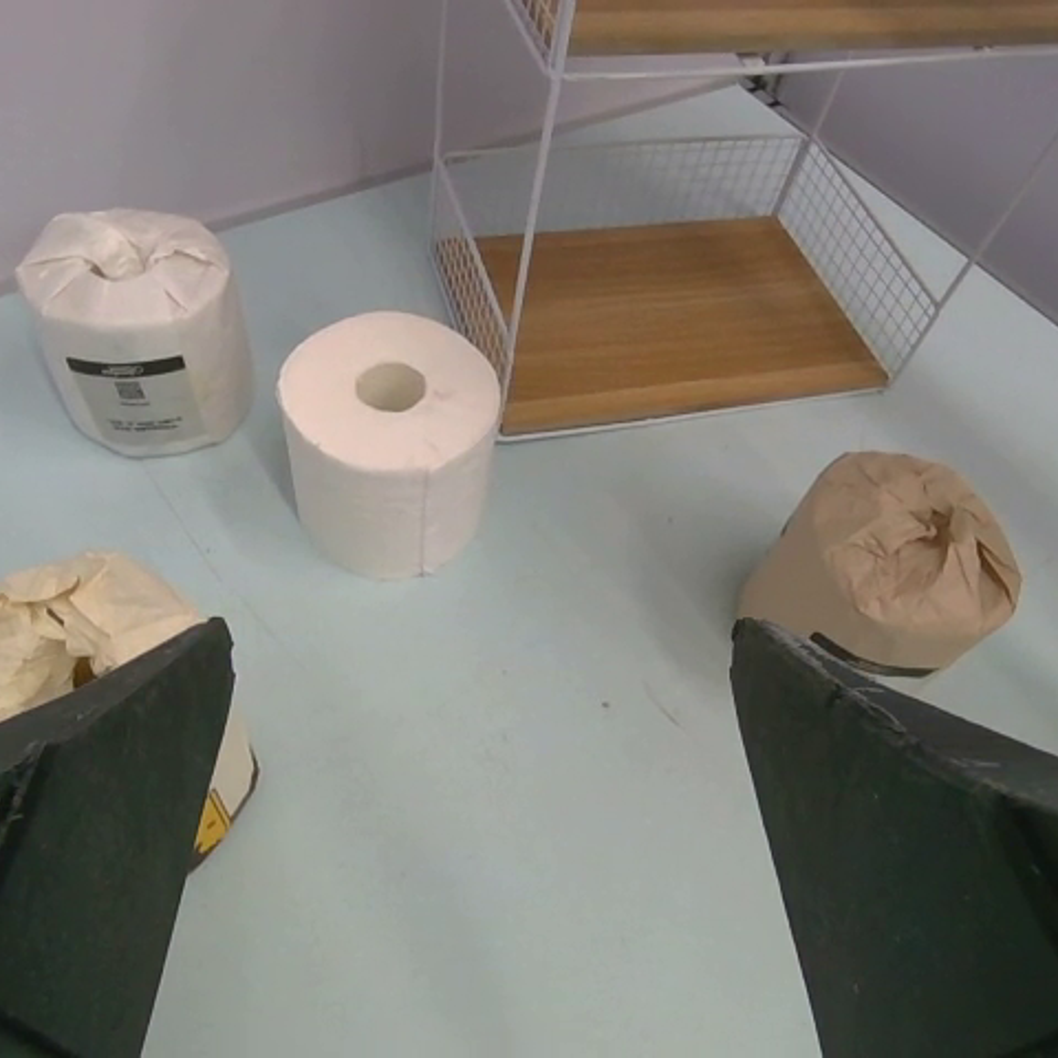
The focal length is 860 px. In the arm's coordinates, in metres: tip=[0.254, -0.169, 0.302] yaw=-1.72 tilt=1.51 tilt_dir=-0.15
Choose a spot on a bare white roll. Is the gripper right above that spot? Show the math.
Bare white roll: pixel (389, 402)
Spot straight below the gripper: (421, 952)
Gap right in the picture ≈ -0.031 m
Gap up in the picture ≈ 0.255 m
Picture right, in the arm's axes = (cos(yaw), sin(yaw)) = (cos(-1.72), sin(-1.72)) = (-0.149, -0.989)
Picture up, in the arm's axes = (-sin(yaw), cos(yaw)) = (0.989, -0.149)
Move = gap right * picture right + gap up * picture up = -0.031 * (-0.149, -0.989) + 0.255 * (0.989, -0.149) = (0.257, -0.007) m
New position = tip + move = (0.254, -0.169) + (0.257, -0.007) = (0.511, -0.176) m
Distance to move = sqrt(0.257^2 + (-0.007)^2) = 0.257 m
Lined up (within 0.02 m)? 0.257 >= 0.02, so no
